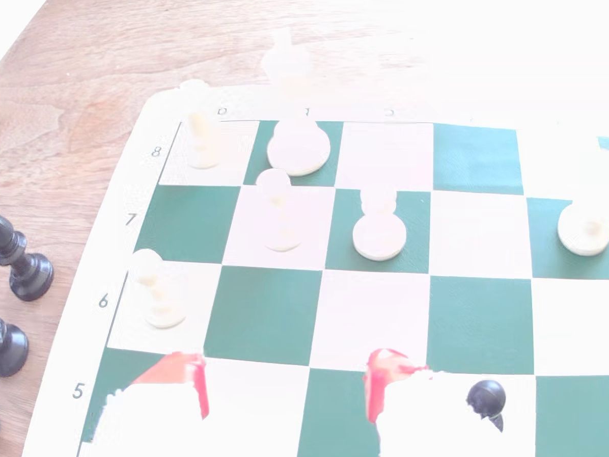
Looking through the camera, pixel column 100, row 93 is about 11.9 in away.
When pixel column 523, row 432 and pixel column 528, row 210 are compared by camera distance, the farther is pixel column 528, row 210.
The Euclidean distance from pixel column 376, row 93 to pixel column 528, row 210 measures 3.5 in.
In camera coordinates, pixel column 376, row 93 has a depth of 10.8 in.
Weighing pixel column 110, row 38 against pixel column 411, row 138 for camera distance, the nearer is pixel column 411, row 138.
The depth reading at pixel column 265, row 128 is 10.6 in.
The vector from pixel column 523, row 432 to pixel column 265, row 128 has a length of 6.5 in.
